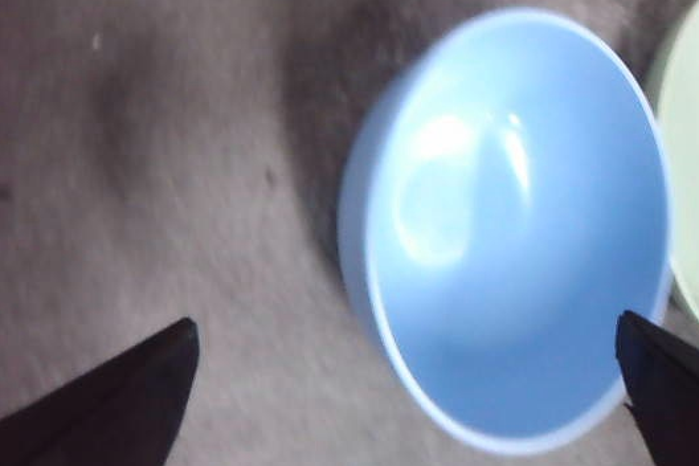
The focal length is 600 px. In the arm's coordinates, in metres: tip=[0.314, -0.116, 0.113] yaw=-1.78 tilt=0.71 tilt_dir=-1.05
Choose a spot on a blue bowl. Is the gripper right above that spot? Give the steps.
Blue bowl: at (503, 219)
Where the gripper would land: (267, 299)
Error right in the picture ≈ 0.099 m
Error up in the picture ≈ 0.028 m
Picture right, in the arm's axes = (cos(yaw), sin(yaw)) = (cos(-1.78), sin(-1.78)) = (-0.208, -0.978)
Picture up, in the arm's axes = (-sin(yaw), cos(yaw)) = (0.978, -0.208)
Move = error right * picture right + error up * picture up = 0.099 * (-0.208, -0.978) + 0.028 * (0.978, -0.208) = (0.007, -0.103) m
Target = tip + move = (0.314, -0.116) + (0.007, -0.103) = (0.321, -0.219) m
Distance to move = sqrt(0.007^2 + (-0.103)^2) = 0.103 m
Lined up (within 0.02 m)? 0.103 >= 0.02, so no
